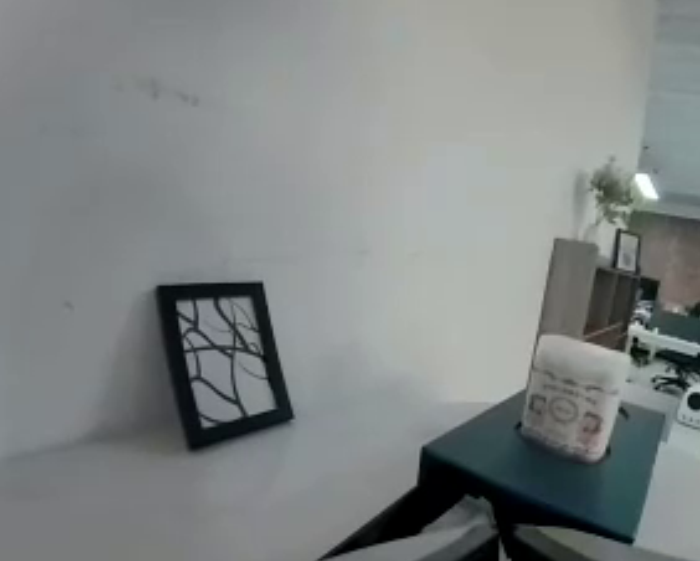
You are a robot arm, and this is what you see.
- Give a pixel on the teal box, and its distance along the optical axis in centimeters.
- [544, 467], 20.4 centimetres
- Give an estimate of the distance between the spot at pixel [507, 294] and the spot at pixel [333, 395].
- 49.2 centimetres
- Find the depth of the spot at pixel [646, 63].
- 134.5 centimetres
